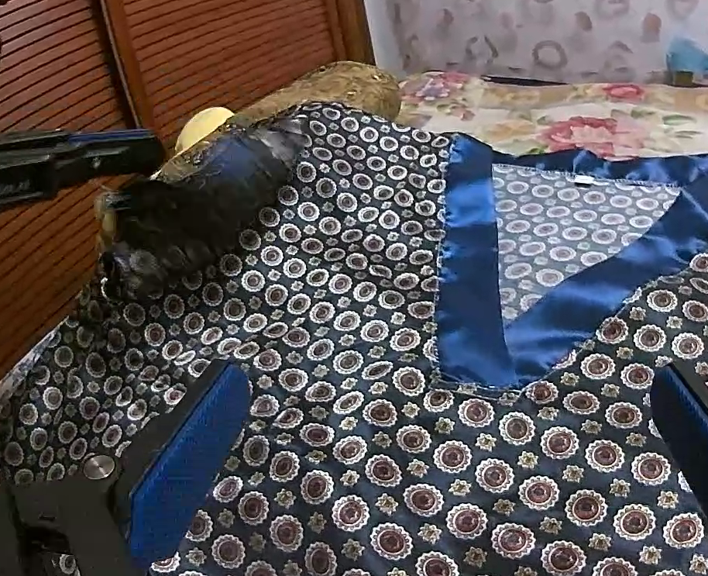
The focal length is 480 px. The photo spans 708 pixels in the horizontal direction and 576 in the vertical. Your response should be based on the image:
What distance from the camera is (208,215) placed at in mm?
318

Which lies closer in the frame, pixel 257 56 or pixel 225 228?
pixel 225 228

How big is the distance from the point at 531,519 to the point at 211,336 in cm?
20.7

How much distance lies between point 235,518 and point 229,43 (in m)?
1.04

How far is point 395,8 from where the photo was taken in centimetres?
199.3

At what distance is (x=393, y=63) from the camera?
7.105 ft

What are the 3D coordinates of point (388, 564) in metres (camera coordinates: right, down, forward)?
(0.008, 0.103, 0.157)

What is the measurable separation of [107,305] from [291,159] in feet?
0.57

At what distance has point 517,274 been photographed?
0.894 feet

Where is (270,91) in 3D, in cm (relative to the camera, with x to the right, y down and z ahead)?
(-22.3, -47.7, 111.4)

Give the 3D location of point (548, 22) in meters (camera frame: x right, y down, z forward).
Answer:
(0.780, -1.109, 1.655)

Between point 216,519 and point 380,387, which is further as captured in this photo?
point 380,387

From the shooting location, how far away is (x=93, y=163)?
19.9 centimetres

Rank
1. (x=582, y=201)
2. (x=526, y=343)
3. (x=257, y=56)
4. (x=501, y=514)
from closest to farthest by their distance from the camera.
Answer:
1. (x=501, y=514)
2. (x=526, y=343)
3. (x=582, y=201)
4. (x=257, y=56)

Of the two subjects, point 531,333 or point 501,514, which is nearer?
point 501,514

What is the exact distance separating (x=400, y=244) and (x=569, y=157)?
16.6 centimetres

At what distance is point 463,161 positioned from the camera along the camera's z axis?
367 mm

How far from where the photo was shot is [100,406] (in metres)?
0.26

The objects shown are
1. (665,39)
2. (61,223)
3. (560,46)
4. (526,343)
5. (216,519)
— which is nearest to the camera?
(216,519)

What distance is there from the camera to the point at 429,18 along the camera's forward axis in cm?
193.5

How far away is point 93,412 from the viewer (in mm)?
255

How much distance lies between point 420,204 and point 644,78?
1843 millimetres

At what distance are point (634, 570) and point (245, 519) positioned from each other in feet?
0.50
